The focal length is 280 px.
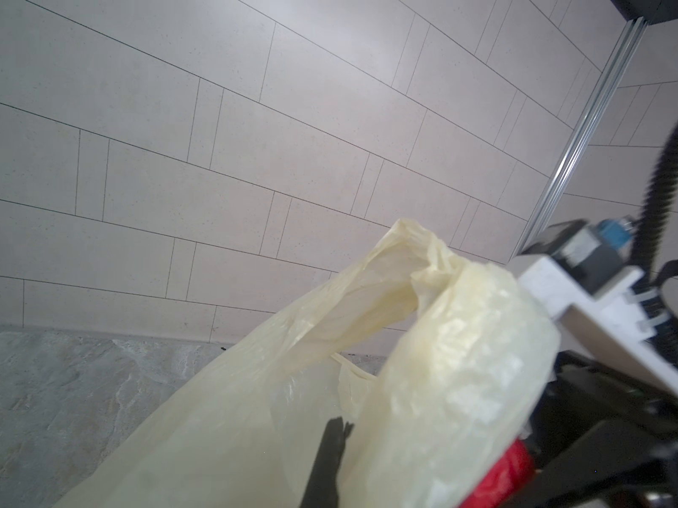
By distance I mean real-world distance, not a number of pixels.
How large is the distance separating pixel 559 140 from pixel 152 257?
3.362ft

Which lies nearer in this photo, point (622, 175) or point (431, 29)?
point (431, 29)

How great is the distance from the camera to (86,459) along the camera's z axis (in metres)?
0.326

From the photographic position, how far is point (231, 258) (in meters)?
0.581

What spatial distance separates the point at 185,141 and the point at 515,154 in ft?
2.532

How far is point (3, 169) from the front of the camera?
433 mm

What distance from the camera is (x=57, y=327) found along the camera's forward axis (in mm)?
509

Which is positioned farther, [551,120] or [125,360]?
[551,120]

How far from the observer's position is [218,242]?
565 millimetres

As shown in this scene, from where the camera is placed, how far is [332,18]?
524 mm

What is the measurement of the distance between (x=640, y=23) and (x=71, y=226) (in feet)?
4.206

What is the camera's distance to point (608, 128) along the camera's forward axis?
73.5 cm

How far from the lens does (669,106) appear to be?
642 millimetres

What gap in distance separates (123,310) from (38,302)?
0.403ft

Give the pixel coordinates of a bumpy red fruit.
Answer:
(504,479)

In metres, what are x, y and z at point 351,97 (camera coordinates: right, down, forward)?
(0.024, -0.287, 0.574)

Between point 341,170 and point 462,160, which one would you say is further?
point 462,160

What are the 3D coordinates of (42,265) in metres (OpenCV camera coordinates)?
(-0.499, 0.018, 0.479)
